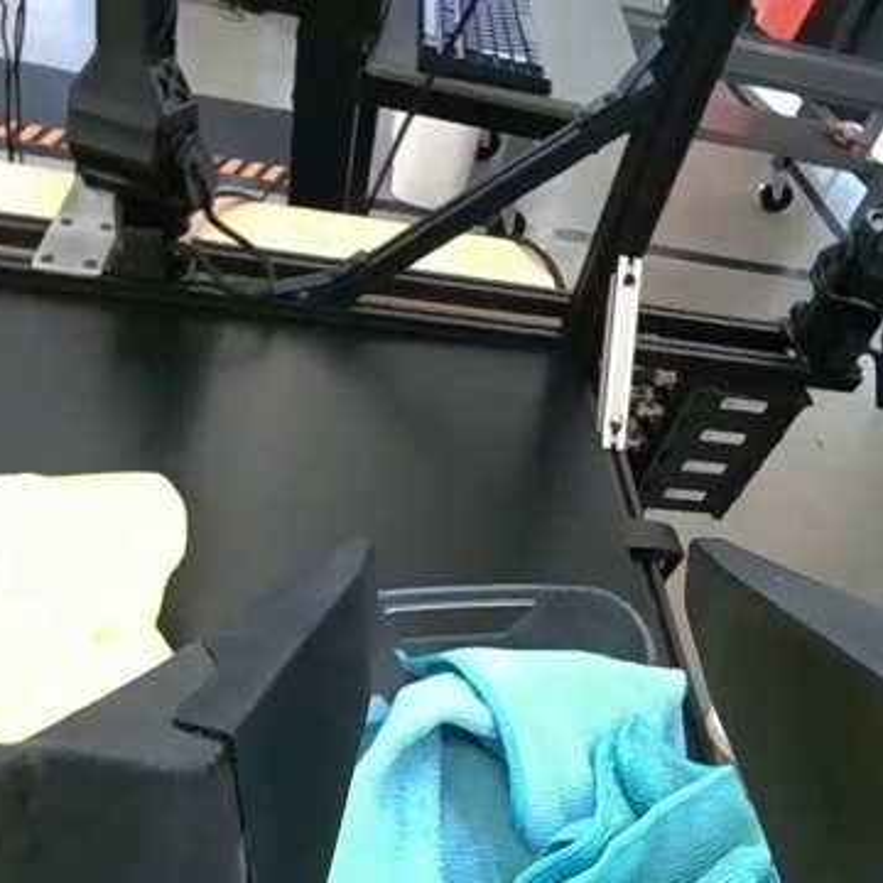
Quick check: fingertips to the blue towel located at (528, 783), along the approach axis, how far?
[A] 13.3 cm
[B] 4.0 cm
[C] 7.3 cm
A
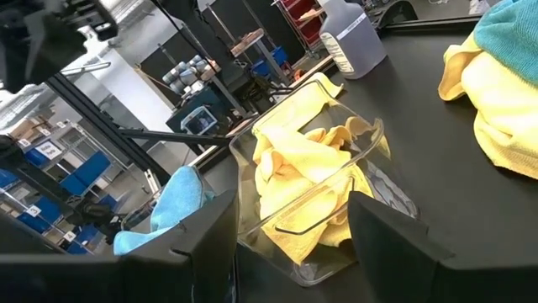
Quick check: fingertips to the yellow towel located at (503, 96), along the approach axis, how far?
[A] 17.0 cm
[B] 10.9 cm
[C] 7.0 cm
A
